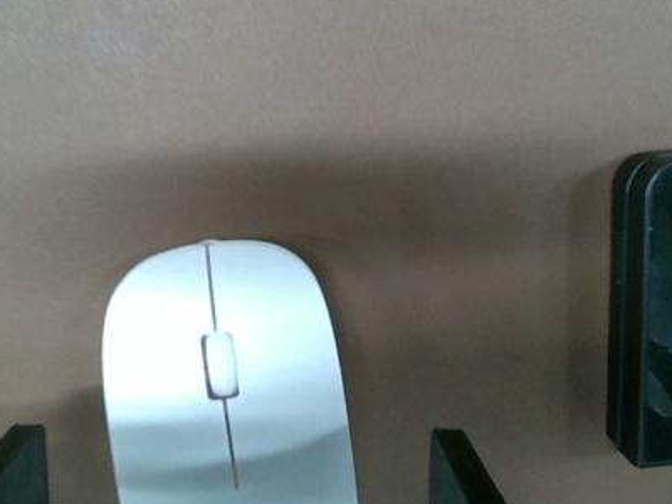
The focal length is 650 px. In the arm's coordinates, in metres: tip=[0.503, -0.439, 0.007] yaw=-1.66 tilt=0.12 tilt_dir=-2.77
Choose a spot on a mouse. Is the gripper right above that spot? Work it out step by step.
Mouse: at (225, 395)
Spot straight below the gripper: (239, 443)
Gap right in the picture ≈ -0.003 m
Gap up in the picture ≈ 0.015 m
Picture right, in the arm's axes = (cos(yaw), sin(yaw)) = (cos(-1.66), sin(-1.66)) = (-0.089, -0.996)
Picture up, in the arm's axes = (-sin(yaw), cos(yaw)) = (0.996, -0.089)
Move = gap right × picture right + gap up × picture up = -0.003 × (-0.089, -0.996) + 0.015 × (0.996, -0.089) = (0.015, 0.002) m
New position = tip + move = (0.503, -0.439) + (0.015, 0.002) = (0.518, -0.437) m
Length of the move = √(0.015² + 0.002²) = 0.015 m
Lined up (within 0.02 m)? 0.015 < 0.02, so yes
